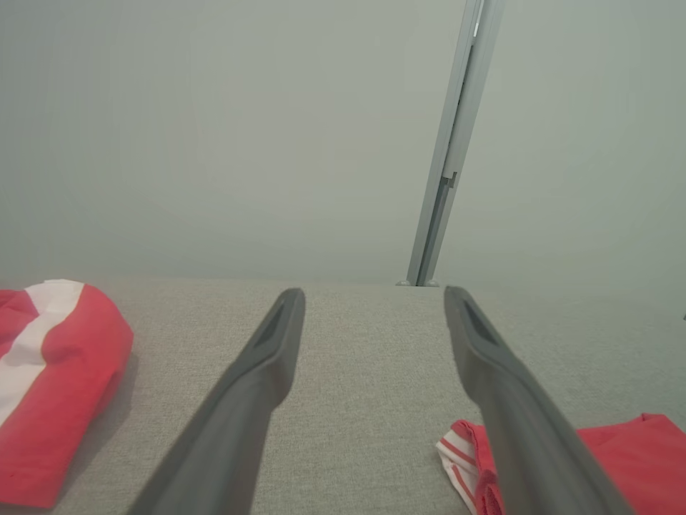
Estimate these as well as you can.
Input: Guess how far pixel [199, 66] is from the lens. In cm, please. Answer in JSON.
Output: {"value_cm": 59.1}
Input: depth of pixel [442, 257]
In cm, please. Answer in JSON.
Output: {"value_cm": 80.9}
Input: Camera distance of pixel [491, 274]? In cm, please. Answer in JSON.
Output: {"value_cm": 84.3}
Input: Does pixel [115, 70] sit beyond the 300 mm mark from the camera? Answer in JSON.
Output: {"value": true}
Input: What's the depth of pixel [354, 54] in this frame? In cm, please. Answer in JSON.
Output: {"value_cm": 61.8}
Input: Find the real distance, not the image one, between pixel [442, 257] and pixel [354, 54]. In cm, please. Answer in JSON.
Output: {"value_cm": 45.3}
